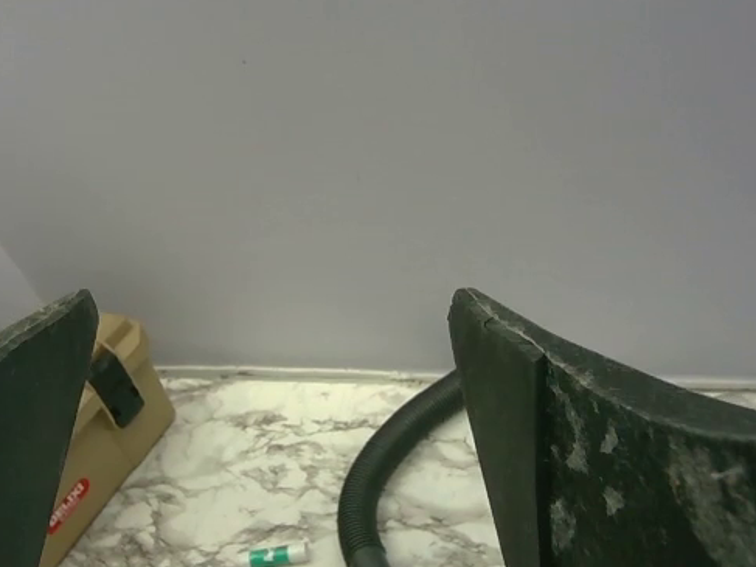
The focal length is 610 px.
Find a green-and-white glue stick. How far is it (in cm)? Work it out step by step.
Location: (291, 553)
Endpoints: (245, 560), (308, 552)
Span in pixels = sqrt((308 - 245)**2 + (560 - 552)**2) = 64 px
Actual span ~ 7.5 cm
Distance from the camera = focal length * actual span / span in pixels = 610 * 7.5 / 64 = 71.5 cm
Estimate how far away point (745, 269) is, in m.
0.655
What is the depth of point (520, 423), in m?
0.102
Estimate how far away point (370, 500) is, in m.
0.707
